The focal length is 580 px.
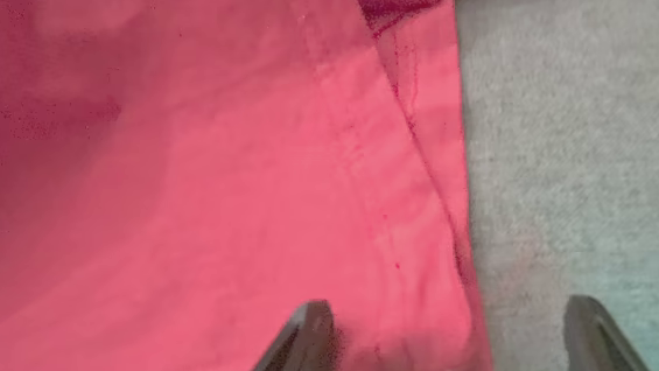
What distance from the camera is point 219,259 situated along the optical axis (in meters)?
0.130

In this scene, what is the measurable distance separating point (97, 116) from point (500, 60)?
0.106 meters

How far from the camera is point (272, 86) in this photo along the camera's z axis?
15.8cm

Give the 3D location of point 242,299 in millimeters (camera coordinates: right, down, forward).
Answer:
(-18, 23, 121)

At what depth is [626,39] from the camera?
14.3cm

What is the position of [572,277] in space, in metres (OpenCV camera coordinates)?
(0.047, 0.017, 0.105)

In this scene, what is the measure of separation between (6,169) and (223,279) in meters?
0.072

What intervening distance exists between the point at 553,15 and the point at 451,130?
0.169ft

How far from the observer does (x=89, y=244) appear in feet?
0.476

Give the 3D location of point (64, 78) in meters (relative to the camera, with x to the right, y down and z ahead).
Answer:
(-0.066, -0.026, 0.166)

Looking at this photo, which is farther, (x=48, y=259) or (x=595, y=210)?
(x=48, y=259)

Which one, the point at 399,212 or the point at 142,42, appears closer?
the point at 399,212

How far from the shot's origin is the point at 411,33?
0.520ft

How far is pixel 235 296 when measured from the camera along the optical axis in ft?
0.399

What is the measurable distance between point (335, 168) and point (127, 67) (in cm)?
6.6

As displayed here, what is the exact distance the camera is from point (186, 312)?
0.123m

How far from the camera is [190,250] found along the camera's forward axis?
13.4 centimetres

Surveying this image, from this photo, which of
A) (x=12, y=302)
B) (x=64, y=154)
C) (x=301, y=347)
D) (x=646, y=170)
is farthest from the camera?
(x=64, y=154)

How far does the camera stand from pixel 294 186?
137mm

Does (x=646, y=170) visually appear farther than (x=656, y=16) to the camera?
No

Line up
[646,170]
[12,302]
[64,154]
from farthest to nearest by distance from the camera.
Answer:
[64,154]
[12,302]
[646,170]

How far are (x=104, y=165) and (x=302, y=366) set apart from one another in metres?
0.092

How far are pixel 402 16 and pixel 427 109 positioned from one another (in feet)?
0.119
